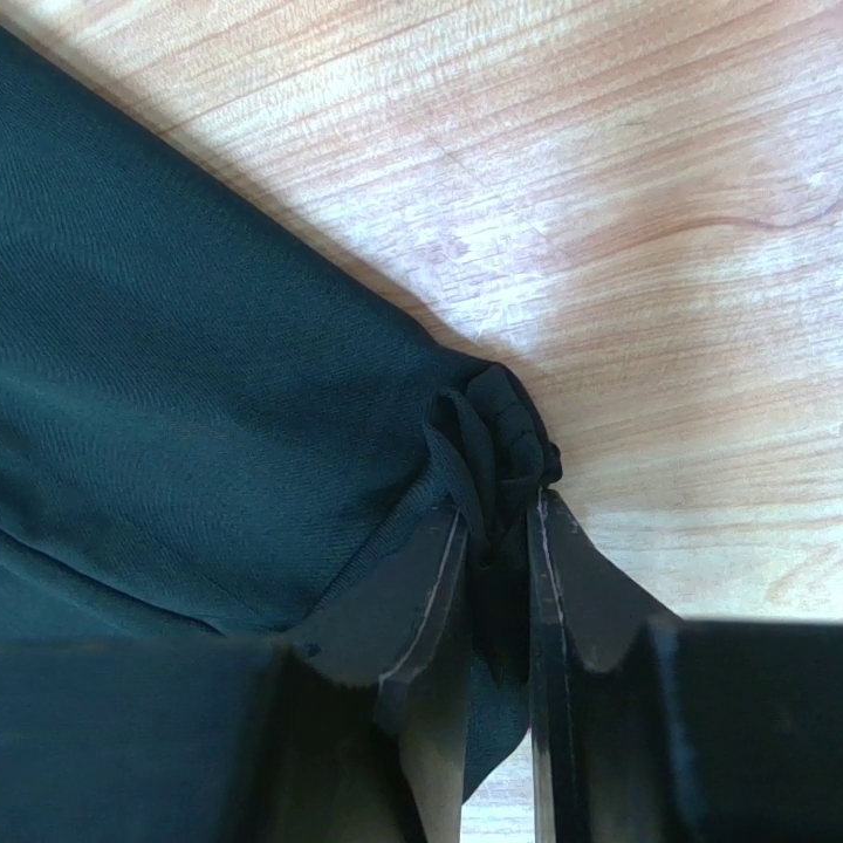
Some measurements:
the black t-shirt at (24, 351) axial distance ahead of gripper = 3 cm
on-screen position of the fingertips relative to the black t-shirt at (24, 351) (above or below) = Below
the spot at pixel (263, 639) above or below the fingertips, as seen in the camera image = Below
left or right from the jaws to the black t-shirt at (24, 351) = Left
